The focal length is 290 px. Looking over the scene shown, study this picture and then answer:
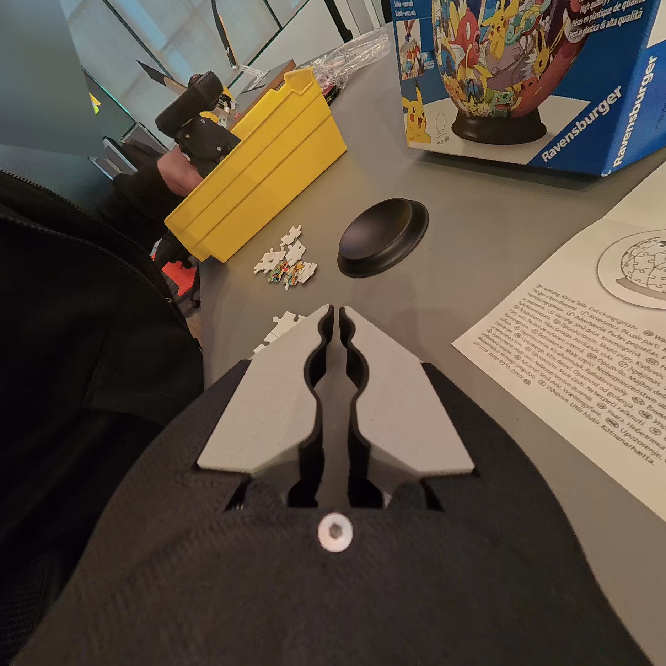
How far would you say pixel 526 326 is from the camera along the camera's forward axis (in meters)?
0.149

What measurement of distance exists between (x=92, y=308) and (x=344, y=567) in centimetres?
28.4

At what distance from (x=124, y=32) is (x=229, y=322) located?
526.1 cm

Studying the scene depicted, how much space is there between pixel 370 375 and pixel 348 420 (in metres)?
0.101

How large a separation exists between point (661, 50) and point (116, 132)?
481.9 cm

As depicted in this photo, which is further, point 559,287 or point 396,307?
point 396,307

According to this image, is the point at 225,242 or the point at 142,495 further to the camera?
the point at 225,242

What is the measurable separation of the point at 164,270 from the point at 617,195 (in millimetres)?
2954

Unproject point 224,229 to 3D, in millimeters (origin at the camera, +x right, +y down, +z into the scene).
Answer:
(-166, -160, 444)

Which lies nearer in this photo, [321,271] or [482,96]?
[482,96]

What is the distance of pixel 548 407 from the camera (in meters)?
0.125

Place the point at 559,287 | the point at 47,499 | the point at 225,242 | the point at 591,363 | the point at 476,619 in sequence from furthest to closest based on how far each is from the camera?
the point at 225,242
the point at 47,499
the point at 559,287
the point at 591,363
the point at 476,619

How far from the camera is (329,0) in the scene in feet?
4.660

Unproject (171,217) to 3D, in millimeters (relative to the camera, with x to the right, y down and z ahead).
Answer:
(-226, -163, 407)

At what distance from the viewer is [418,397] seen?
8.1 centimetres

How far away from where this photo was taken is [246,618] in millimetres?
40

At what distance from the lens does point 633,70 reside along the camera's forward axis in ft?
0.406

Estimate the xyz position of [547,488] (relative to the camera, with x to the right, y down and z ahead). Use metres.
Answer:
(0.045, 0.033, 0.060)

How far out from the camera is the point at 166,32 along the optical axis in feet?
11.695

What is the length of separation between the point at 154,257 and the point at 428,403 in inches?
102.49

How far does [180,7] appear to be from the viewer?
348.2 cm

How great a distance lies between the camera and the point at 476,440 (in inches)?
2.75

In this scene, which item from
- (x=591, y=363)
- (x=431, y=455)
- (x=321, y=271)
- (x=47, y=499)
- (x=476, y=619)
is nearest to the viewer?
(x=476, y=619)
